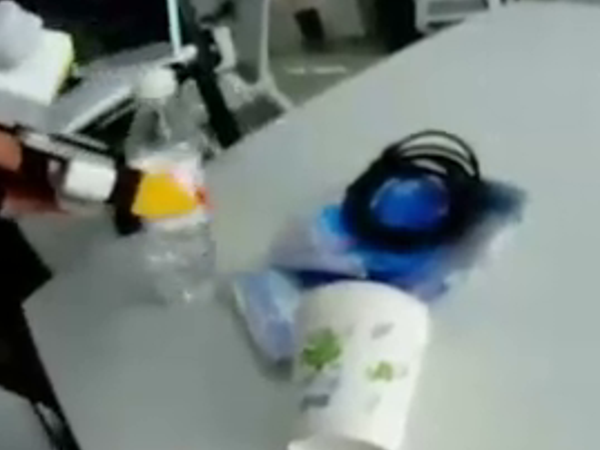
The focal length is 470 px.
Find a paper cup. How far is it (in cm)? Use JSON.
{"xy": [362, 344], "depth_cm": 21.8}
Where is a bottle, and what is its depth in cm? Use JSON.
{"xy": [168, 141], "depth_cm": 30.7}
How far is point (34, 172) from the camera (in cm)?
23.8
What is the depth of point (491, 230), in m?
0.319
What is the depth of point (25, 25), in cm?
20.3
